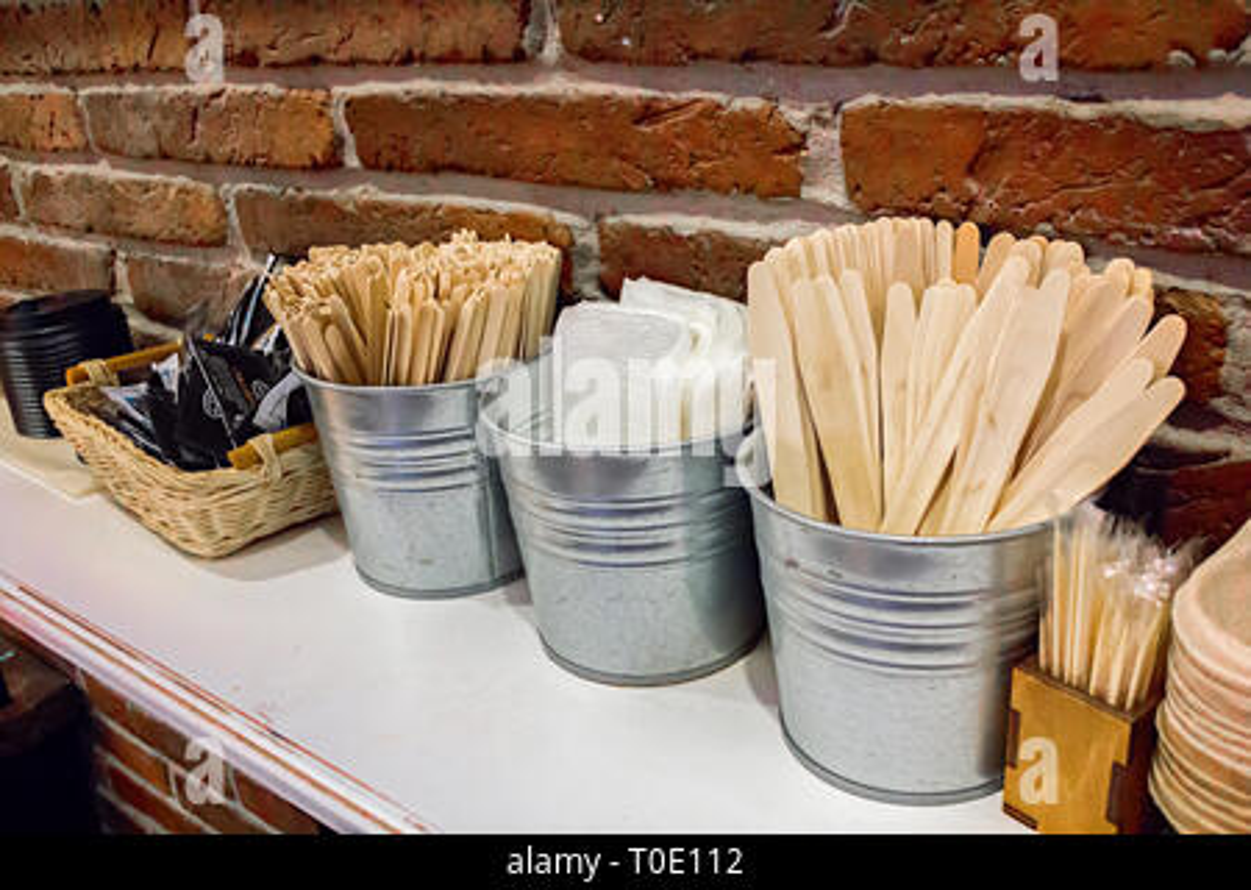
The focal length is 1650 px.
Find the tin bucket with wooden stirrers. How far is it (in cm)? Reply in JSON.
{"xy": [415, 396], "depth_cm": 76.3}
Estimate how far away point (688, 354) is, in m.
0.72
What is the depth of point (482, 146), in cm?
93.0
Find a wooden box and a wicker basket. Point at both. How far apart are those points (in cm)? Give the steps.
Wooden box: pixel (1077, 760), depth ~ 61.3 cm
Wicker basket: pixel (193, 493), depth ~ 84.3 cm
Difference across the image ~ 39.9 cm
Depth difference = 84.3 - 61.3 = 23.0 cm
Total distance = sqrt(difference across the image**2 + depth difference**2) = sqrt(39.9**2 + 23.0**2) = 46.1 cm
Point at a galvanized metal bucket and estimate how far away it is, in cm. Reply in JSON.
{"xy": [896, 646], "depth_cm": 62.4}
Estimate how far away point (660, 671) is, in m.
0.74
